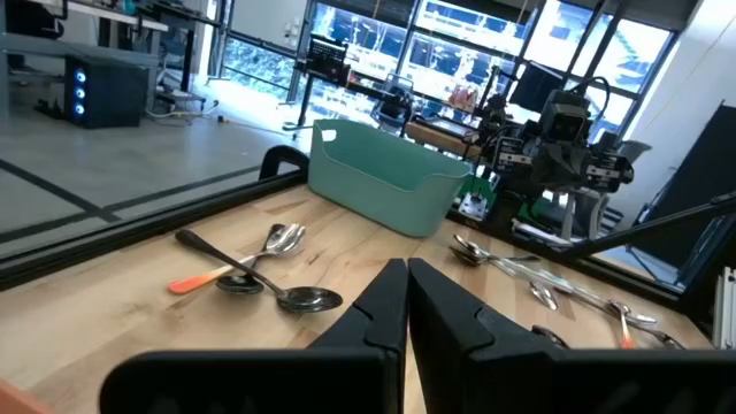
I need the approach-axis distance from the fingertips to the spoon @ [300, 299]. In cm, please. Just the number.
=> 20.5
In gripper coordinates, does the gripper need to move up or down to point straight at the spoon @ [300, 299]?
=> down
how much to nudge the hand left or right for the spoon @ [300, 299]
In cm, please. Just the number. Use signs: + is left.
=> +7.8
